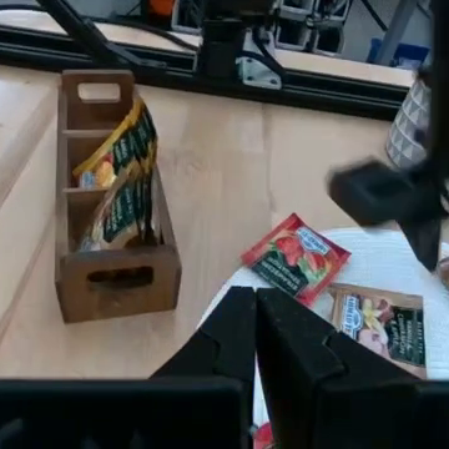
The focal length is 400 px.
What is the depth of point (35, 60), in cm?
50.8
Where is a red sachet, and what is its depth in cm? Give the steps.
Pixel: (293, 257)
Edge pixels: (266, 236), (329, 282)
Apparent span = √((329 − 266)² + (282 − 236)²) = 78 px
True span ≈ 6.5 cm
Depth = focal length × true span ÷ apparent span = 400 × 6.5 ÷ 78 = 33.3 cm
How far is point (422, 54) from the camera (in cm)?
248.8
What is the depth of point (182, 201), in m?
0.38
